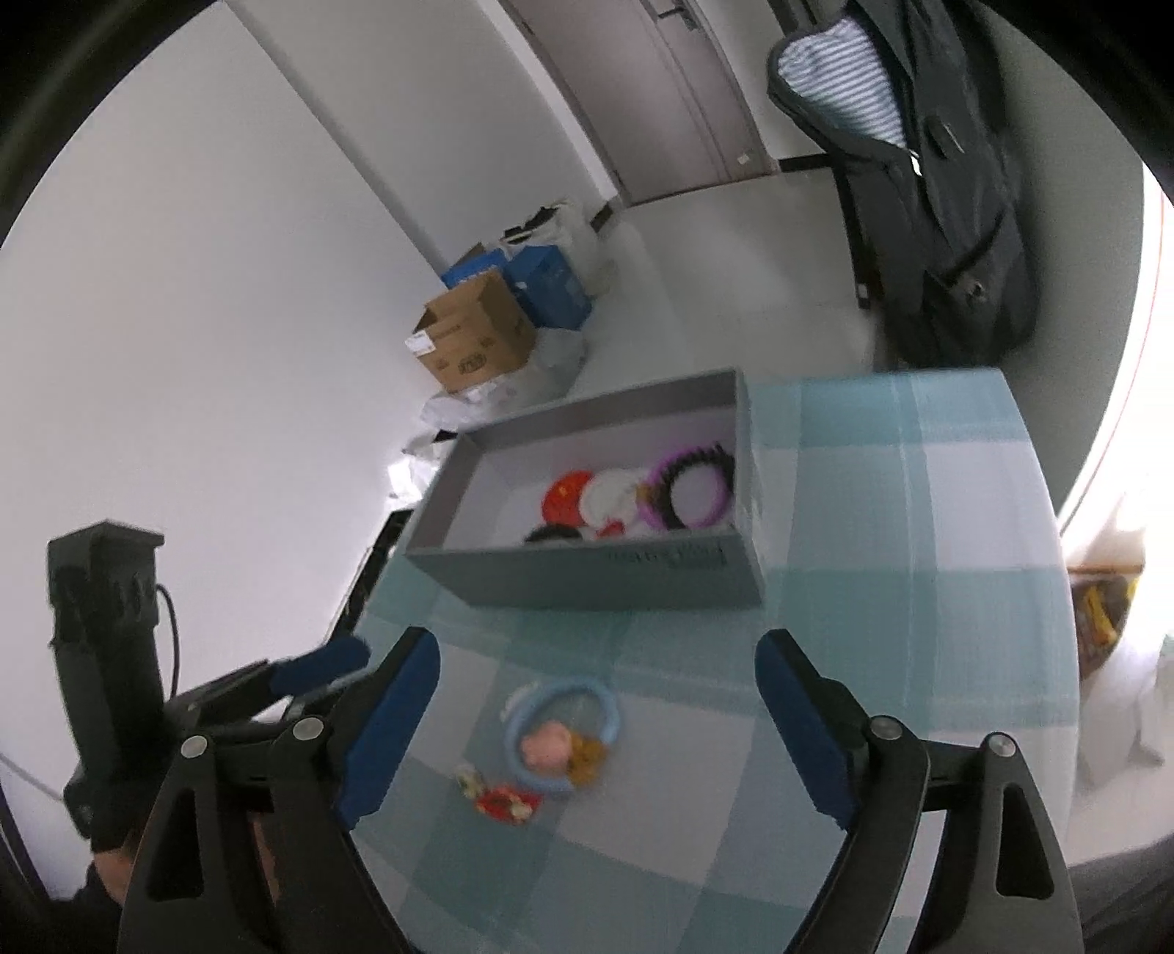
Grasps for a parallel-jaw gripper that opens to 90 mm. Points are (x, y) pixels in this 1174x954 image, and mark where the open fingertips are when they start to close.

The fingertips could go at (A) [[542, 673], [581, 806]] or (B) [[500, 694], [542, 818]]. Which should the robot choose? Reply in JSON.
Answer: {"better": "A", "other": "slips"}

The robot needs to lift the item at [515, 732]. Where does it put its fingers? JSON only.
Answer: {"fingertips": [[486, 749], [638, 720]]}

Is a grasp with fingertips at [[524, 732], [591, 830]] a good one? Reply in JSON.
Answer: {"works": false, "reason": "misses"}

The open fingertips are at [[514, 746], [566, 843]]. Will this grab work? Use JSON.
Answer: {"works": false, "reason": "slips"}

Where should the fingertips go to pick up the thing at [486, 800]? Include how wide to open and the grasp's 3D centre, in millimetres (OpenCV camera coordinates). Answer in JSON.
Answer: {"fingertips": [[495, 757], [536, 858]], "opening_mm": 57, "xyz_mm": [-40, 139, 177]}

